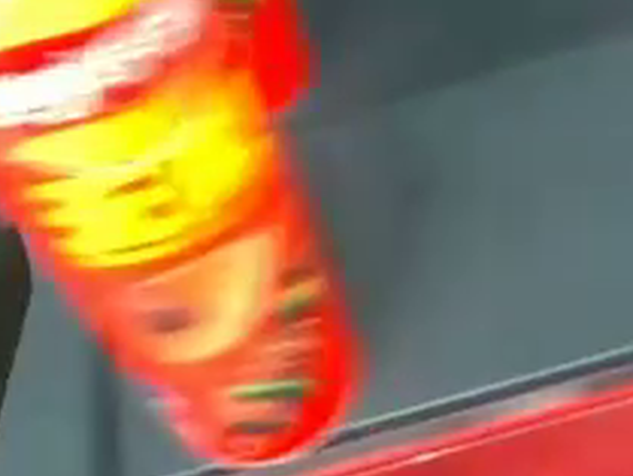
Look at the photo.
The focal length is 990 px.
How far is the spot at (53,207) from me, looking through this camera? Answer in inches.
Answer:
8.4 in
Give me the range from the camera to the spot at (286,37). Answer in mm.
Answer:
387 mm
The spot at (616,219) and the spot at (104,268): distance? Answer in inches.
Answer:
7.0 in
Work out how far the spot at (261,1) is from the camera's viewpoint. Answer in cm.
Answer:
36.6 cm
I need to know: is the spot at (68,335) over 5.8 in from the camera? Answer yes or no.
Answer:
yes
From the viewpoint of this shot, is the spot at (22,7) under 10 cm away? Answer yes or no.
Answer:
no
